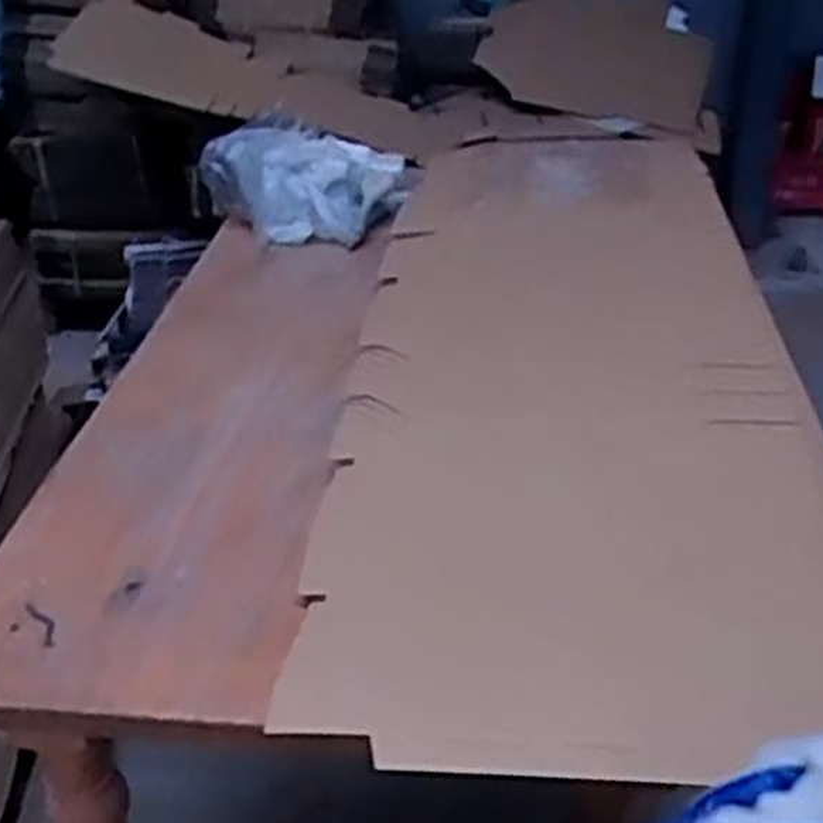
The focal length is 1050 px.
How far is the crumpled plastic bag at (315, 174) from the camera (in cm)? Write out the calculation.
Edge pixels: (203, 148), (396, 209)
Real size ≈ 27.4 cm
Size in pixels = √((396 − 203)² + (209 − 148)²) = 202 px
Depth = focal length × real size ÷ size in pixels = 1050 × 27.4 ÷ 202 = 142.4 cm
